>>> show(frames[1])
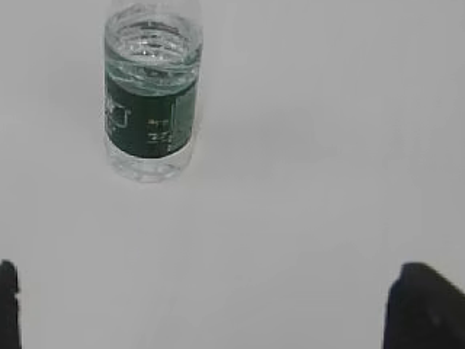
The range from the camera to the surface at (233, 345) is 401 mm.
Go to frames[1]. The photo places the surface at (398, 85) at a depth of 575 mm.
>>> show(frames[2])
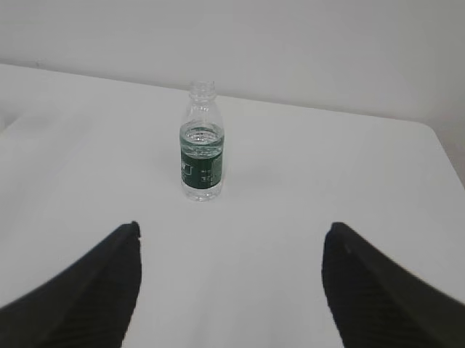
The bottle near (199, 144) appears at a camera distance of 455 mm.
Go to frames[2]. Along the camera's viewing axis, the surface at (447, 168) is 608 mm out.
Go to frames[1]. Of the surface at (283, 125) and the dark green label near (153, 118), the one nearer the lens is the dark green label near (153, 118).
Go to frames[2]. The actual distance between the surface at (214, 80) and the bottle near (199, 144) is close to 344 mm.
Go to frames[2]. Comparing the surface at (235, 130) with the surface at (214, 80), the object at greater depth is the surface at (214, 80).
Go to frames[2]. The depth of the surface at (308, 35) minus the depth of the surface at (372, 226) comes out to 179 mm.
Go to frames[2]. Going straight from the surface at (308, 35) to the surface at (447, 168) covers 339 mm.
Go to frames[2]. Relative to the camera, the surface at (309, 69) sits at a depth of 713 mm.
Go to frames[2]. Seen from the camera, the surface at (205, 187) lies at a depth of 495 mm.
